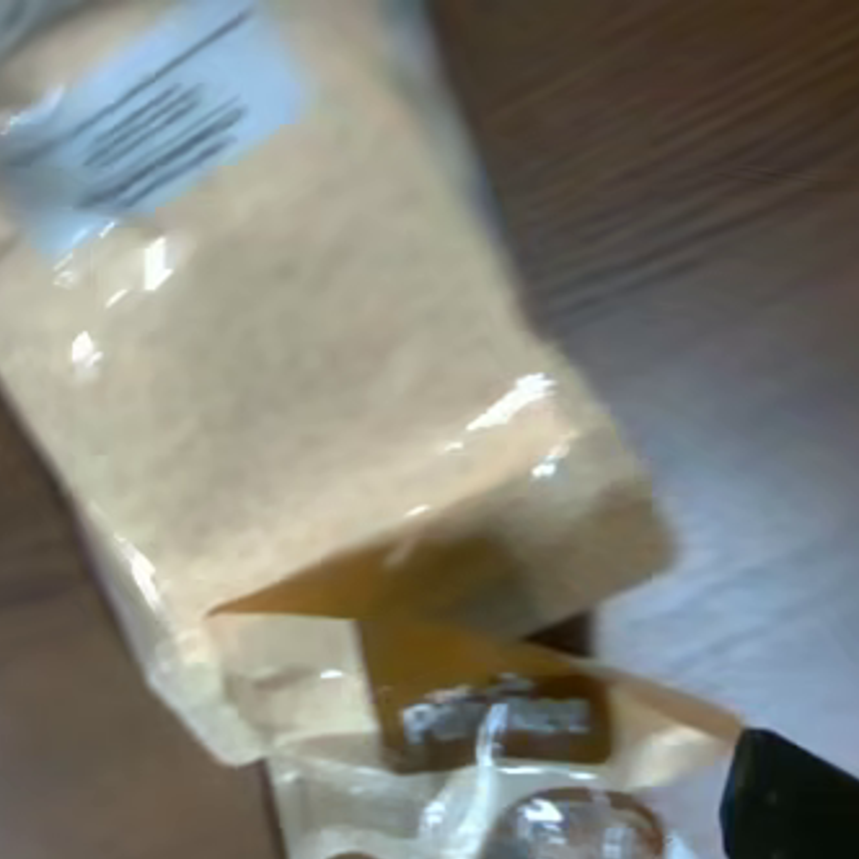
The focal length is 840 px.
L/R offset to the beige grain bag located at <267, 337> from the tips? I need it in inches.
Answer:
left 0.5
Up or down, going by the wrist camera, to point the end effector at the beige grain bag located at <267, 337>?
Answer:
up
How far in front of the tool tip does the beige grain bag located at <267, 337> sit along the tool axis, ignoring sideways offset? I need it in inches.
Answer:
5.4
